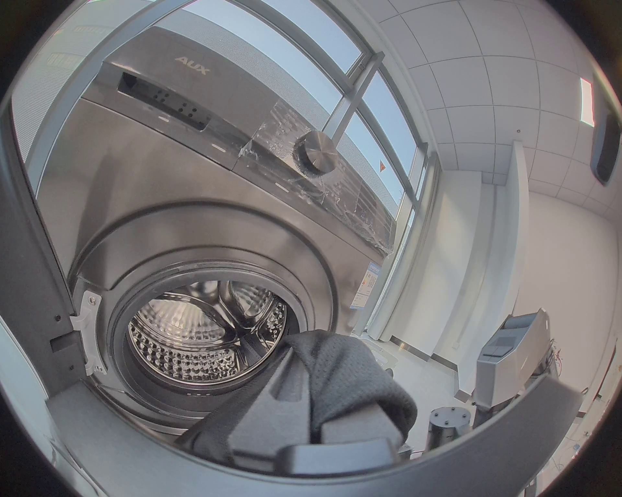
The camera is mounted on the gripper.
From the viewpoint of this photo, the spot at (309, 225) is 24.0 cm away.
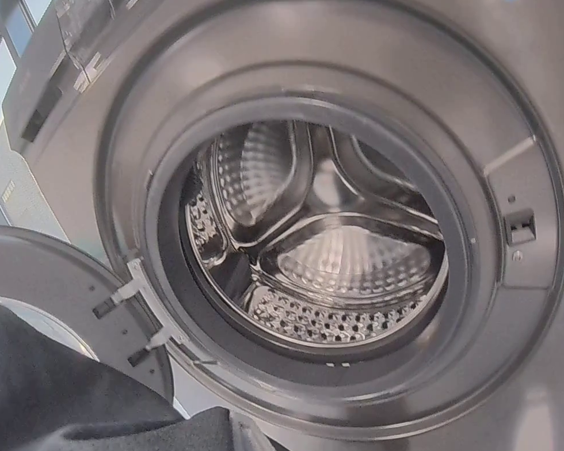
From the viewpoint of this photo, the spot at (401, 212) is 50.5 cm away.
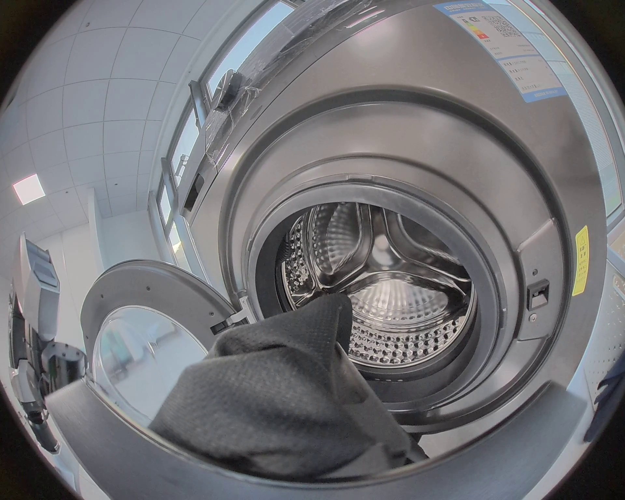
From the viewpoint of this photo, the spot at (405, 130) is 9.8 cm away.
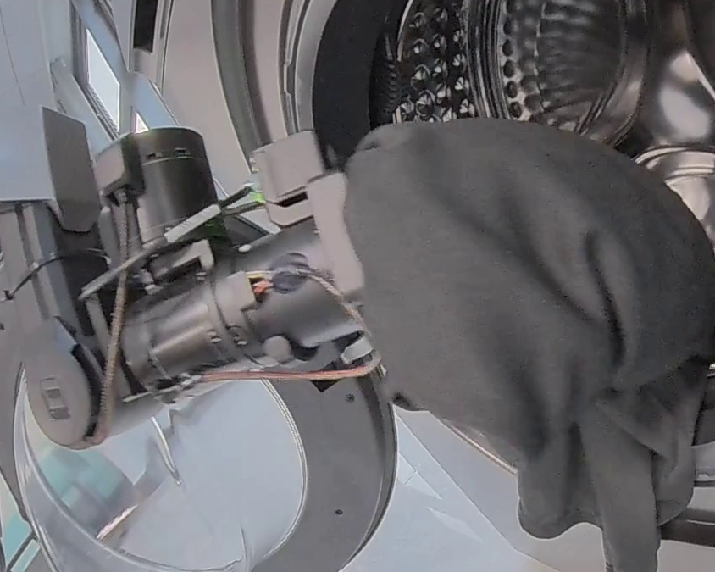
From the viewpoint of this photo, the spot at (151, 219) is 22.1 cm away.
